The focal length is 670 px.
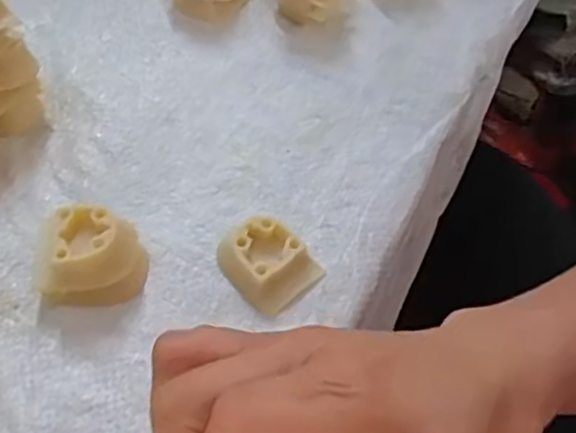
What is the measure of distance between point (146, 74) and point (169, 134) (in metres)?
0.05

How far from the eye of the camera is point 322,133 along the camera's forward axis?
15.00 inches

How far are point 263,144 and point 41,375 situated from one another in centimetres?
16.8

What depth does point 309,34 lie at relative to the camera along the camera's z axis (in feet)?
1.43

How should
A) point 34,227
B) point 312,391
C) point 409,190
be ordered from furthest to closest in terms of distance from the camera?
point 409,190, point 34,227, point 312,391

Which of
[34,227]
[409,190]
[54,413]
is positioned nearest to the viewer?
[54,413]

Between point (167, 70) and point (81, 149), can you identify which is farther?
point (167, 70)

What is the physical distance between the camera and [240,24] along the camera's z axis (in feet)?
1.42

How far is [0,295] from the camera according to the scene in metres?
0.30

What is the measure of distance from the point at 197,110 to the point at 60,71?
0.09 metres

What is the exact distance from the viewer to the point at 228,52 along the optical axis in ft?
1.37

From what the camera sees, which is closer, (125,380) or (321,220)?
(125,380)

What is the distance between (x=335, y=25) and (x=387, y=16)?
0.119 ft

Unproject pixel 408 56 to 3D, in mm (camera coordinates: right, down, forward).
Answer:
(75, -101, 426)

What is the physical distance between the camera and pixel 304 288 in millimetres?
322

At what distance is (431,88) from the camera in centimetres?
41.4

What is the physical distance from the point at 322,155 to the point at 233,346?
179 mm

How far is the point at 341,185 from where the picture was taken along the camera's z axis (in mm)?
362

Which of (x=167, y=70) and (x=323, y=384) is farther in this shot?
(x=167, y=70)

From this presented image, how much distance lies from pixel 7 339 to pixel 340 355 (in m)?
0.17

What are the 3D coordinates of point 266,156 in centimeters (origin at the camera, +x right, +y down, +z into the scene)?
(-1.2, -3.3, 37.0)

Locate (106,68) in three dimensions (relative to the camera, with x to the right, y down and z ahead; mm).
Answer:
(-110, -89, 393)

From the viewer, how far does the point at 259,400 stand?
185 millimetres
